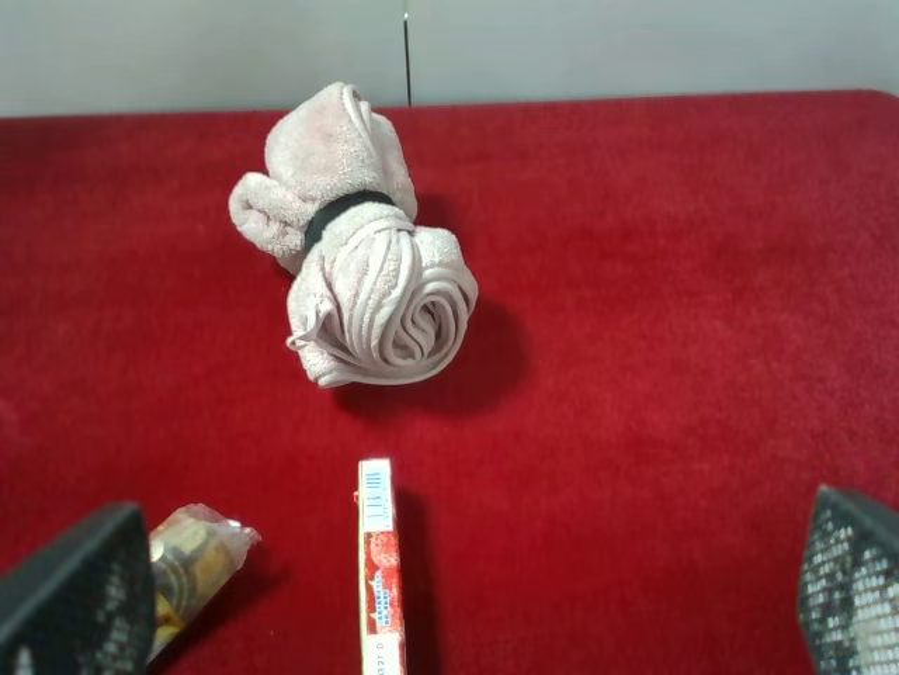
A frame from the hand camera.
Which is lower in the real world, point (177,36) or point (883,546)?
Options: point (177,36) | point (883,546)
point (177,36)
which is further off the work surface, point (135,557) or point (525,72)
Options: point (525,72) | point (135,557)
point (135,557)
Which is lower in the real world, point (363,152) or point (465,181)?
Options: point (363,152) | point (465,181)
point (465,181)
